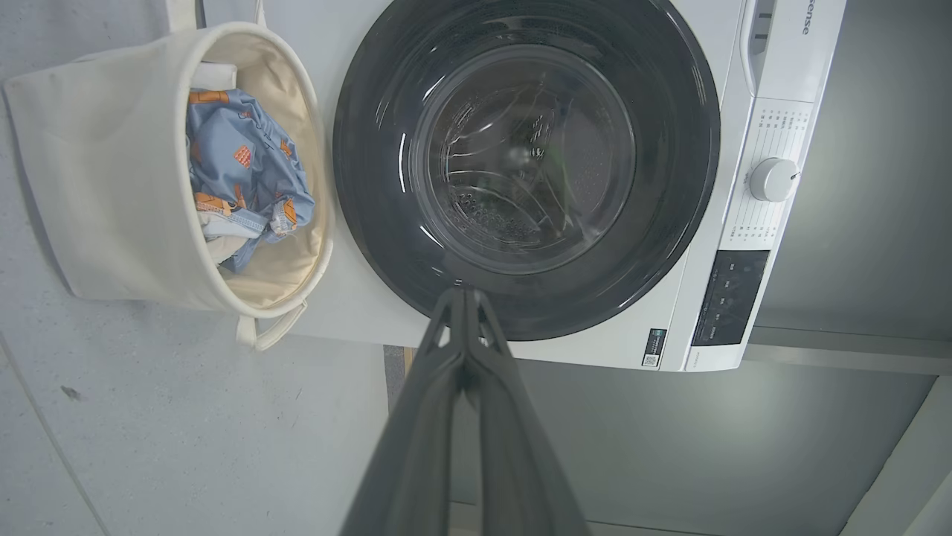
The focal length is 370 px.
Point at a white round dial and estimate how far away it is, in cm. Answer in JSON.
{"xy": [775, 177], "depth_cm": 42.2}
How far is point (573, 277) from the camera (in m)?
0.518
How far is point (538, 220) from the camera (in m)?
0.525
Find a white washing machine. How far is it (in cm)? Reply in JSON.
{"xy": [672, 324], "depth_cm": 52.1}
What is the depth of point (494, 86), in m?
0.483
